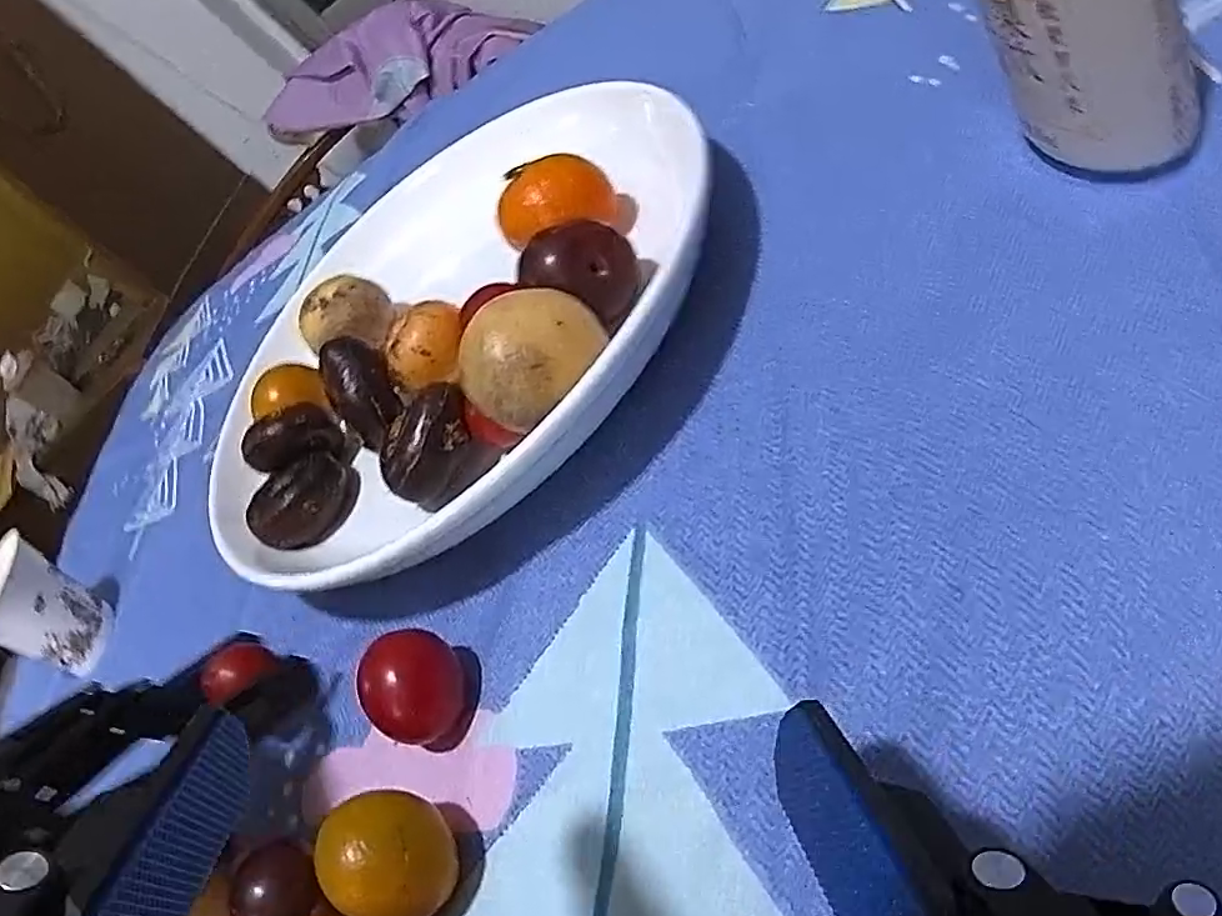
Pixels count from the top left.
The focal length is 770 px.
To get to the small red tomato at pixel x=409, y=679, must the paper cup move right or left in the picture? -> right
In terms of width, is the small red tomato at pixel x=409, y=679 larger than 0.015 m? True or false? -> true
From the camera's point of view, does the small red tomato at pixel x=409, y=679 need to move closer or farther to get to the paper cup? -> farther
